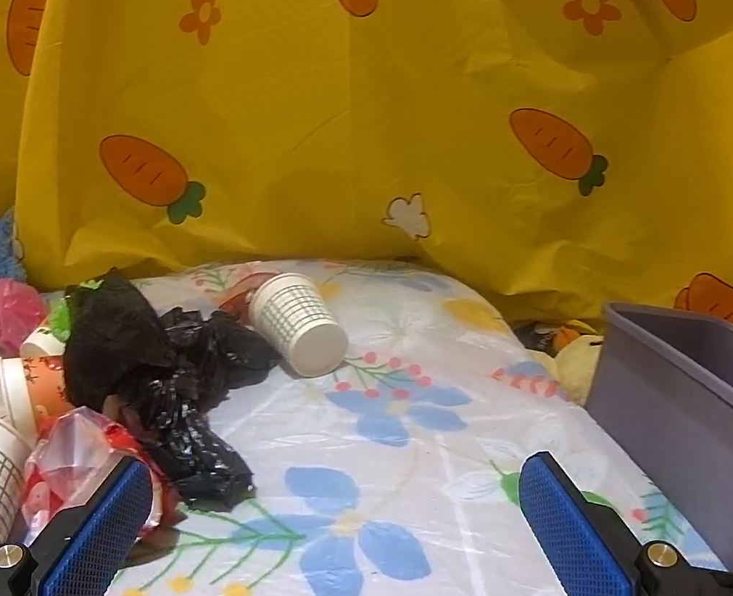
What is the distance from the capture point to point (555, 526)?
84 mm

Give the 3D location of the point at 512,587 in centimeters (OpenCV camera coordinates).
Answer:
(7.5, 13.8, 17.7)

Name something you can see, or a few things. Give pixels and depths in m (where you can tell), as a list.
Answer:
- grey plastic bin [726,415]
- yellow carrot curtain [407,82]: 0.490 m

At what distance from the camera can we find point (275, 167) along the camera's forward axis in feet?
1.642

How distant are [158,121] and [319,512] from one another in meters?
0.518

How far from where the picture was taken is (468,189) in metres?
0.569

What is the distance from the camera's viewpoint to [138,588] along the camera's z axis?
0.160 m

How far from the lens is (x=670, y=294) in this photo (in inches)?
20.88

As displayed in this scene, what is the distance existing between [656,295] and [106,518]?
69.1 centimetres

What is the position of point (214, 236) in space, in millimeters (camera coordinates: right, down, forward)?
(-202, -85, 574)

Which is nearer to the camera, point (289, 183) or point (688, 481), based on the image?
point (688, 481)

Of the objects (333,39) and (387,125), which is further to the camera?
(387,125)

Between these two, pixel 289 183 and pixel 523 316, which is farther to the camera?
pixel 523 316

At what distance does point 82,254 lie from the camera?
476 millimetres

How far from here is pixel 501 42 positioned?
1.713ft

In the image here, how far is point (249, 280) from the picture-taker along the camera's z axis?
0.450 metres

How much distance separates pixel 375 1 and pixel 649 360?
440mm

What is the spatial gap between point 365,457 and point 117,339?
16.6 cm
